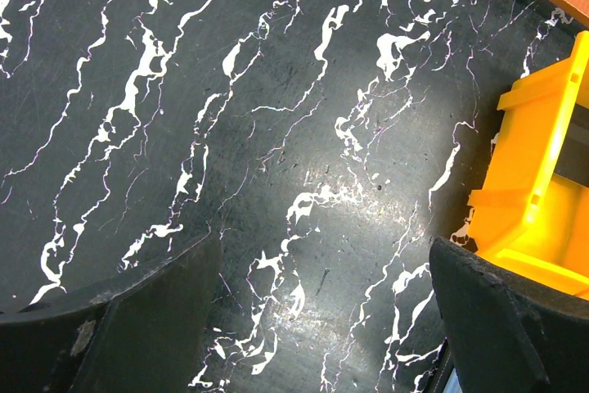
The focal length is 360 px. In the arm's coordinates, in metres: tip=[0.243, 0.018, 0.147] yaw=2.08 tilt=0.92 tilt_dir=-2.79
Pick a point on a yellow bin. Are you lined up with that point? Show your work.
Yellow bin: pixel (588, 239)
Spot straight below the gripper: (291, 226)
Gap right in the picture ≈ 0.255 m
Gap up in the picture ≈ -0.014 m
Picture right, in the arm's axes = (cos(yaw), sin(yaw)) = (cos(2.08), sin(2.08)) = (-0.487, 0.873)
Picture up, in the arm's axes = (-sin(yaw), cos(yaw)) = (-0.873, -0.487)
Move = gap right * picture right + gap up * picture up = 0.255 * (-0.487, 0.873) + (-0.014) * (-0.873, -0.487) = (-0.112, 0.229) m
New position = tip + move = (0.243, 0.018) + (-0.112, 0.229) = (0.131, 0.247) m
Length of the move = sqrt((-0.112)^2 + 0.229^2) = 0.255 m
Lined up (within 0.02 m)? 0.255 >= 0.02, so no
